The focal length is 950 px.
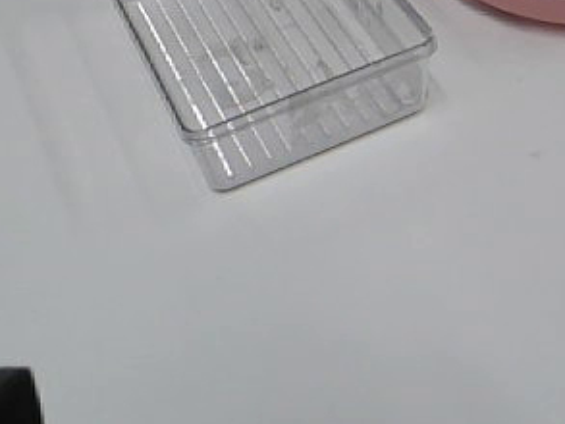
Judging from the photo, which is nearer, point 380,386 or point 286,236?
point 380,386

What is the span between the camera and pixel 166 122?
51.6 centimetres

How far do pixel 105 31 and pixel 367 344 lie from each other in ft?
0.879

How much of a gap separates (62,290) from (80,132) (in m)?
0.103

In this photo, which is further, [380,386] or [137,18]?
[137,18]

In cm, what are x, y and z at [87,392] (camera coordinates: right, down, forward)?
(-8.2, 7.6, 41.7)

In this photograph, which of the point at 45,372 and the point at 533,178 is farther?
the point at 533,178

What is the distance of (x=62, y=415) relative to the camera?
0.412m

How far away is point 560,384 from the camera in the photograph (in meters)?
0.386

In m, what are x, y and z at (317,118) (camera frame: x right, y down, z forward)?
(0.017, -0.046, 0.465)

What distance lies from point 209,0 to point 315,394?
0.903 feet

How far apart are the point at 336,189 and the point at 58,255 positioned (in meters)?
0.136

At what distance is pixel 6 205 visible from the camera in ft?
1.617

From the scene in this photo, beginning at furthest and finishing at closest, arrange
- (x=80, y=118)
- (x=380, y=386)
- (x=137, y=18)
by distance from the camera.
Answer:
(x=137, y=18) → (x=80, y=118) → (x=380, y=386)

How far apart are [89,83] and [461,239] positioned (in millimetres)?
233

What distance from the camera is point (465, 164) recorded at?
0.468 metres

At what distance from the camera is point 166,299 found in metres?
0.442

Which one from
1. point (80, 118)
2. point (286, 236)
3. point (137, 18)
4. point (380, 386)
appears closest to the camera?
point (380, 386)

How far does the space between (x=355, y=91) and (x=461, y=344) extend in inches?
5.33

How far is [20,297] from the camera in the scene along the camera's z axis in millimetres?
455

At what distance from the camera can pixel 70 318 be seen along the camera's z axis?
0.443m

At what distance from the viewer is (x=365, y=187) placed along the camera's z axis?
0.468m

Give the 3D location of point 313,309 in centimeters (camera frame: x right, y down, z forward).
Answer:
(1.4, 4.3, 42.7)
